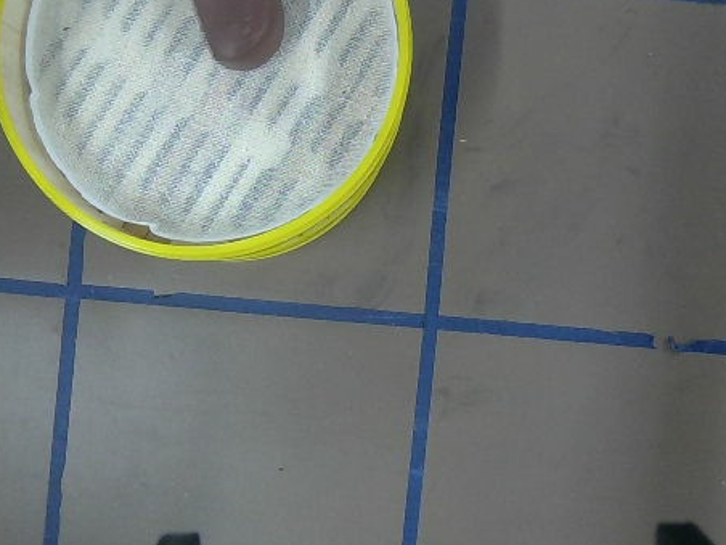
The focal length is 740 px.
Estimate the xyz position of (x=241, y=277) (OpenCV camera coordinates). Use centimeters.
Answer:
(-8.2, 0.3, 50.4)

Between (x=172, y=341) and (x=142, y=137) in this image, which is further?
(x=172, y=341)

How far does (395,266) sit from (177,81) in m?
0.184

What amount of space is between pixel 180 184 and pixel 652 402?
1.122ft

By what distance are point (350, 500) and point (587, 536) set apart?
16.3 cm

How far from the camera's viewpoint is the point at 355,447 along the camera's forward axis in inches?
19.92

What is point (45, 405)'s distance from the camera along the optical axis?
1.662 feet

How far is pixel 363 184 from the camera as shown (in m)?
0.424

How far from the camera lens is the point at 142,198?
16.50 inches

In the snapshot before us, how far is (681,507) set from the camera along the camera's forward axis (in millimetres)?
506

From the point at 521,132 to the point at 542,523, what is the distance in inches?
10.50

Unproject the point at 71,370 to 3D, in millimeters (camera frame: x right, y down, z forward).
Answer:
(-197, 66, 506)

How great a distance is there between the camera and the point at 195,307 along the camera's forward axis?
1.655 feet

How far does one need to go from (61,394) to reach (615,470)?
0.381 m

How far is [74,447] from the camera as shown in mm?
507

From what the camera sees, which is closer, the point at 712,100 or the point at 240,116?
the point at 240,116

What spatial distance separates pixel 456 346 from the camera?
50.4 cm

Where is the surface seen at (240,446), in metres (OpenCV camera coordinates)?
(-0.083, 0.118, 0.506)

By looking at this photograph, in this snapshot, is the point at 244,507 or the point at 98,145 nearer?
the point at 98,145

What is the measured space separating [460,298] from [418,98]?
138 millimetres

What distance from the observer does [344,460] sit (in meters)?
0.506
